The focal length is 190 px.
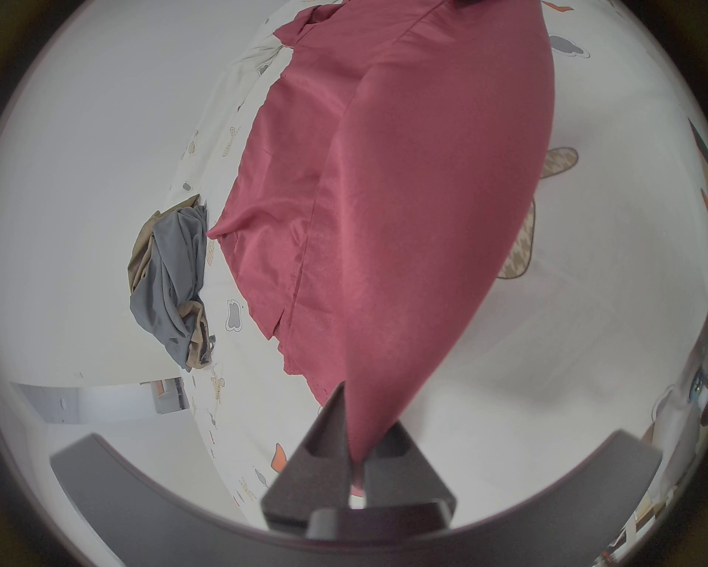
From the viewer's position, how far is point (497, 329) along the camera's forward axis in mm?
72

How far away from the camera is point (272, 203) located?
143mm

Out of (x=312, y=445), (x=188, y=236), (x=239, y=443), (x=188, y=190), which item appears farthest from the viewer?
(x=188, y=190)

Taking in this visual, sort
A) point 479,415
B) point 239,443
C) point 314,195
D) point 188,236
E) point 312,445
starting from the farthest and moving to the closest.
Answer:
point 188,236 > point 239,443 > point 314,195 > point 479,415 > point 312,445

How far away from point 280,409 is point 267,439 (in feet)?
0.25

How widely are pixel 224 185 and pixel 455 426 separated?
46.4 cm

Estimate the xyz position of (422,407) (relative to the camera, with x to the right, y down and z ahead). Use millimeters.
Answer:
(37, 66, 89)

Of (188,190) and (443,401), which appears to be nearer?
(443,401)

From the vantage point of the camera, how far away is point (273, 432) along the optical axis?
0.17 meters

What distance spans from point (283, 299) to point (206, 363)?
0.981 feet

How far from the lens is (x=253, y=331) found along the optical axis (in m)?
0.19

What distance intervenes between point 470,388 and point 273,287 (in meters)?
0.15

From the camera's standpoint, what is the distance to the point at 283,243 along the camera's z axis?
14.3 centimetres

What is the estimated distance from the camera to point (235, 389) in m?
0.23

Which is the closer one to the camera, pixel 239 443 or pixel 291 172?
pixel 291 172

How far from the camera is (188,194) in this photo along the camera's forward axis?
20.02 inches

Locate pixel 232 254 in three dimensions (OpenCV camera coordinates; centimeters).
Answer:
(-13.8, -3.4, 19.3)

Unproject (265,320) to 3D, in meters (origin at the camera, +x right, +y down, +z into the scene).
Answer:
(-0.076, 0.031, 0.154)

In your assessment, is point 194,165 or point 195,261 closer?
point 195,261

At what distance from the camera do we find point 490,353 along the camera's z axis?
7.3 cm

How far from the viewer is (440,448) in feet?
0.26

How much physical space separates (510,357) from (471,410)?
3.2 cm

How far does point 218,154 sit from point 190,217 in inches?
8.87
